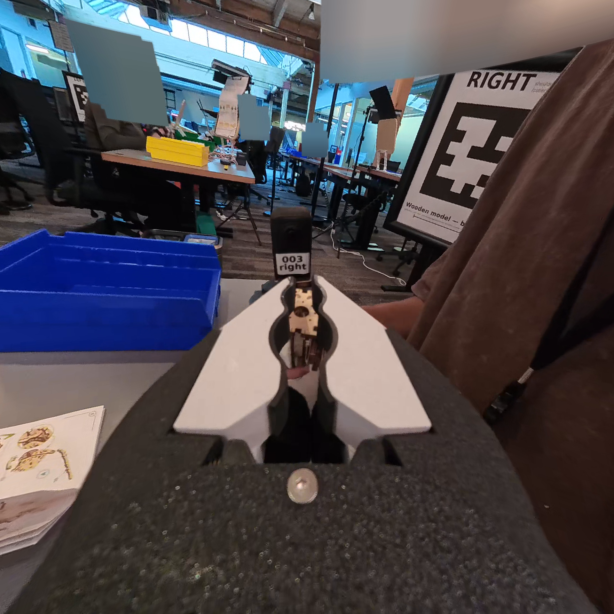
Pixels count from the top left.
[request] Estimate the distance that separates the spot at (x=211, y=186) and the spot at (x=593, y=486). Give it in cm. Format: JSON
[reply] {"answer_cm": 172.8}
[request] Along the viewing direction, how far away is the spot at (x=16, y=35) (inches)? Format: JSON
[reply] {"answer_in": 172.9}
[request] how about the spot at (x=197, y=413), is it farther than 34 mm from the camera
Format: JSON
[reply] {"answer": true}
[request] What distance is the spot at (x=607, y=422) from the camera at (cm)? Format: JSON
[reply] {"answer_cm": 17.7}
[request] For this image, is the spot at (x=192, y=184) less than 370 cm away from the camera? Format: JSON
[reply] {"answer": true}
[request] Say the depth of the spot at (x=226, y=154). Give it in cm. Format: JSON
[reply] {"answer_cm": 209.5}
